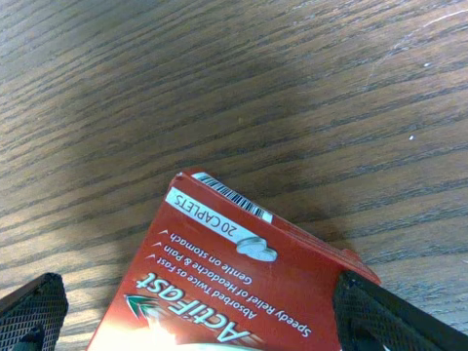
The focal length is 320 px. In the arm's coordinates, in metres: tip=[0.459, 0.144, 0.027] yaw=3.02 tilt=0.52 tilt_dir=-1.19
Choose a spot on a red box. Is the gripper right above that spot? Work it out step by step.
Red box: at (230, 281)
Spot straight below the gripper: (197, 278)
Gap right in the image ~ 0.011 m
Gap up in the image ~ -0.001 m
Image right, in the arm's axes = (cos(yaw), sin(yaw)) = (cos(3.02), sin(3.02)) = (-0.993, 0.121)
Image up, in the arm's axes = (-sin(yaw), cos(yaw)) = (-0.121, -0.993)
Move = gap right * image right + gap up * image up = 0.011 * (-0.993, 0.121) + (-0.001) * (-0.121, -0.993) = (-0.011, 0.002) m
Target = tip + move = (0.459, 0.144) + (-0.011, 0.002) = (0.448, 0.146) m
Length of the move = sqrt((-0.011)**2 + 0.002**2) = 0.011 m
Lined up (within 0.02 m)? 0.011 < 0.02, so yes
